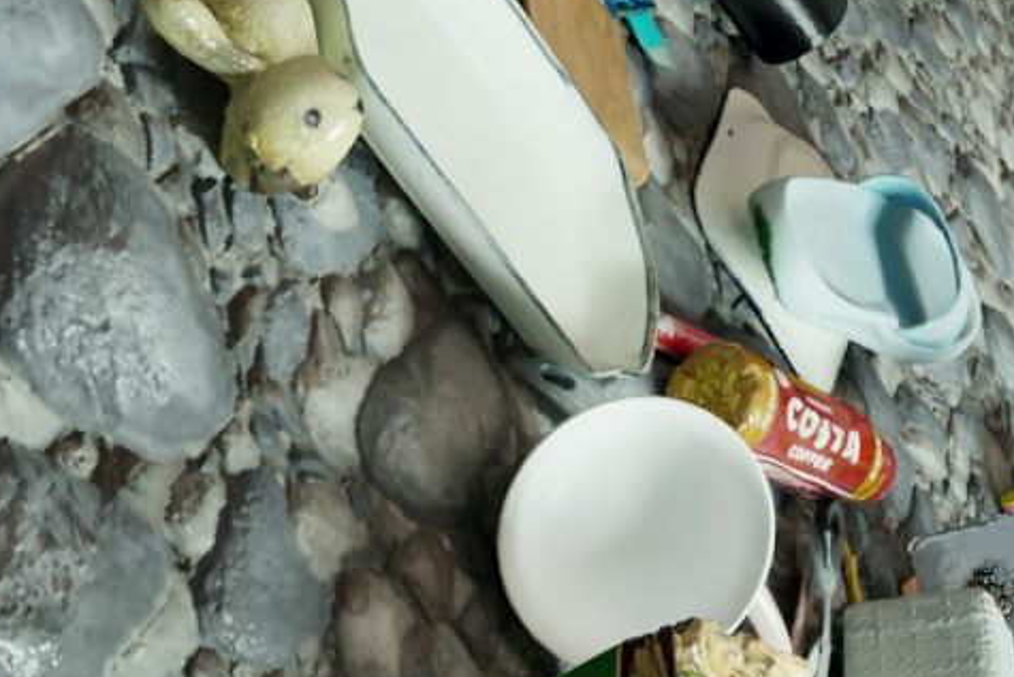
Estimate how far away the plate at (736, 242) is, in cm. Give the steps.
Edges: (732, 90), (829, 391)
True span ≈ 19.0 cm
Span in the image = √((829 - 732)² + (391 - 90)²) = 316 px
Focal length ≈ 1960 px
Distance from the camera = focal length × true span / span in the image = 1960 × 19.0 / 316 = 117.8 cm
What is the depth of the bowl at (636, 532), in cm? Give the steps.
Edges: (496, 534), (775, 534)
True span ≈ 11.9 cm
Span in the image = 775 - 496 = 279 px
Distance from the camera = focal length × true span / span in the image = 1960 × 11.9 / 279 = 83.6 cm
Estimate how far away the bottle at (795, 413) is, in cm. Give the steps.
Edges: (673, 369), (893, 487)
True span ≈ 13.3 cm
Span in the image = √((893 - 673)² + (487 - 369)²) = 250 px
Distance from the camera = focal length × true span / span in the image = 1960 × 13.3 / 250 = 104.3 cm
